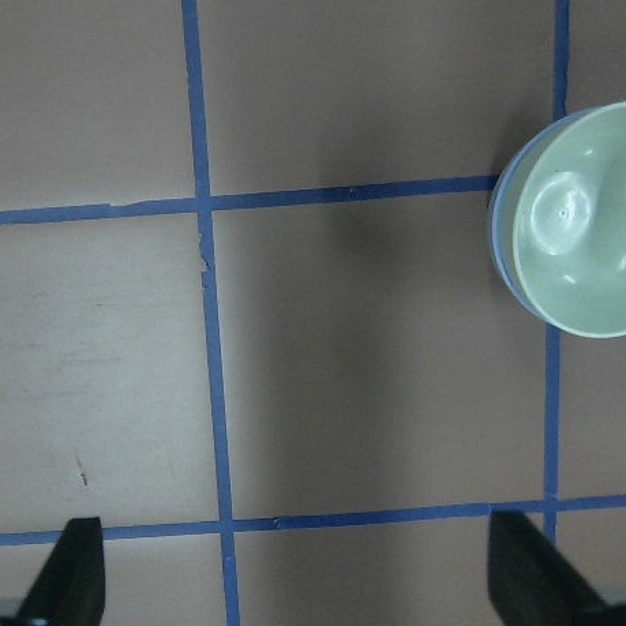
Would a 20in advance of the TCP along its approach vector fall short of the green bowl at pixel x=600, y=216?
No.

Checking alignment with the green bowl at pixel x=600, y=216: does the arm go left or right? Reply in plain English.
The green bowl at pixel x=600, y=216 lies to the gripper's right.

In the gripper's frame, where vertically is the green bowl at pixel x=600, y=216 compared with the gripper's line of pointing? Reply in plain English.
In the gripper's frame, the green bowl at pixel x=600, y=216 sits relative to its pointing line, up or down, at 3.3in up.

